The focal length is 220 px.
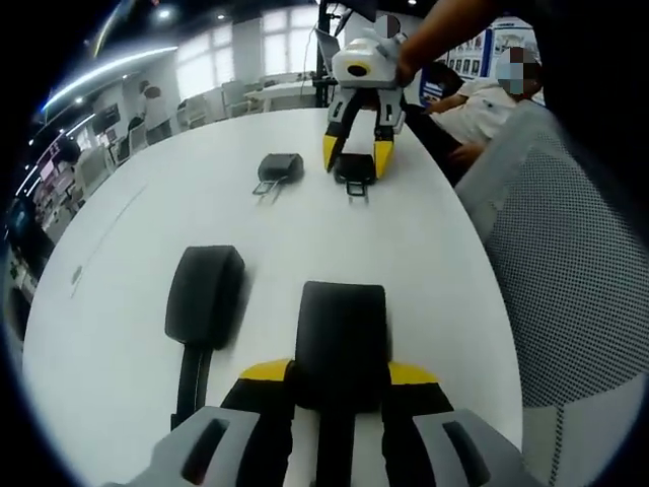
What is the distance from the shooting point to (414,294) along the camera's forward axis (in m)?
0.15

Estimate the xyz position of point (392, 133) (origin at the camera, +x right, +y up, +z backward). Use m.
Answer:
(0.072, 0.159, -0.228)

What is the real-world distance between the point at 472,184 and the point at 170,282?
0.37 meters

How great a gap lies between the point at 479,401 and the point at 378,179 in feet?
0.85

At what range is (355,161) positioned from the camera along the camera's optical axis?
241 millimetres

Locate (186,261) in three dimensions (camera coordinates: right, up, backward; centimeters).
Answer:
(-11.4, -0.1, -13.5)

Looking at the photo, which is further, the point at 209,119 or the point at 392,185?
the point at 209,119

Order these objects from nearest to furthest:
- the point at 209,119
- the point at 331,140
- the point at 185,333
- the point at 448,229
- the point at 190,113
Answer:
the point at 185,333, the point at 448,229, the point at 331,140, the point at 190,113, the point at 209,119

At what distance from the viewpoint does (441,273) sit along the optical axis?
167 mm

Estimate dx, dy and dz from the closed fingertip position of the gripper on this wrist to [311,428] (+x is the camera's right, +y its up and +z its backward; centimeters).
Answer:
(-1.7, -3.9, 2.0)

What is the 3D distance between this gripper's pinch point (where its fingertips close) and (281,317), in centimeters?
5.3

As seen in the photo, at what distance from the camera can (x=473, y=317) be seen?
140 millimetres

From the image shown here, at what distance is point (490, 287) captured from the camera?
15.6 centimetres

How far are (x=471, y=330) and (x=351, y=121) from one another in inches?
11.21

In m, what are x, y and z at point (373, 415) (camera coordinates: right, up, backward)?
(0.023, -0.092, -0.101)

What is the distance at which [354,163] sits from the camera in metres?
0.24

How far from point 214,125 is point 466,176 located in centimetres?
76.5

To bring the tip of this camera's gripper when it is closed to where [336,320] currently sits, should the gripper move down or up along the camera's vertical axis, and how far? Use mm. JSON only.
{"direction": "up", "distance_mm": 28}

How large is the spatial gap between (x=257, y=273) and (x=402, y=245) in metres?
0.13

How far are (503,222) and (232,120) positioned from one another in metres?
0.79

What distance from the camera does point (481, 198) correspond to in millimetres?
222

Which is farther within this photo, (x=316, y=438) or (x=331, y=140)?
(x=331, y=140)

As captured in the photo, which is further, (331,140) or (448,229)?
(331,140)

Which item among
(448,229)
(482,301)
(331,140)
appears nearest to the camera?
(482,301)

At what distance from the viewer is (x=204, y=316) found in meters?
0.12

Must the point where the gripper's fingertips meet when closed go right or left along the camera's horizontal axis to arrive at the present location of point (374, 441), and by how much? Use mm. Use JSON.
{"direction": "right", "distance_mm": 19}

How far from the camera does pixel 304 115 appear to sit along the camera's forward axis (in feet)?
1.66
